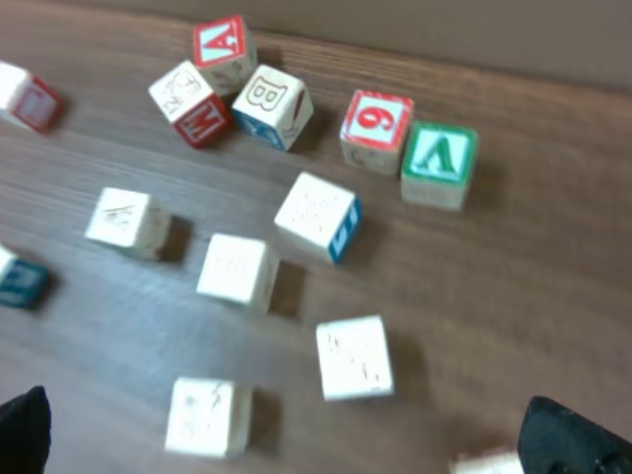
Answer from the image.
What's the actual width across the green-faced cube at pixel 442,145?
3.1 centimeters
